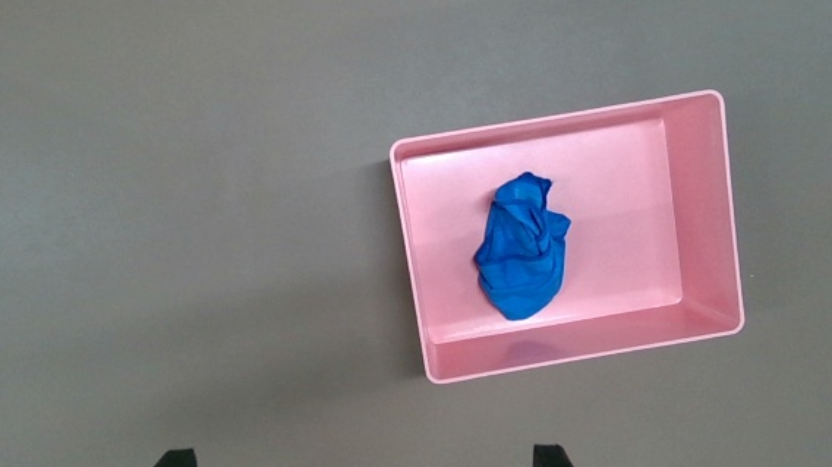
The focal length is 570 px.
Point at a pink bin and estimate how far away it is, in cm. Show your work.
Position in the image: (639, 169)
Edges: (409, 263), (731, 211)
Size in the image = √((731 - 409)² + (263 - 211)²) = 326 px
Physical size ≈ 33.4 cm
Depth = focal length · physical size / size in the image = 570 · 33.4 / 326 = 58.4 cm
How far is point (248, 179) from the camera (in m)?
0.628
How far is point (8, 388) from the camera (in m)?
0.655
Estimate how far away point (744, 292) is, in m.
0.653
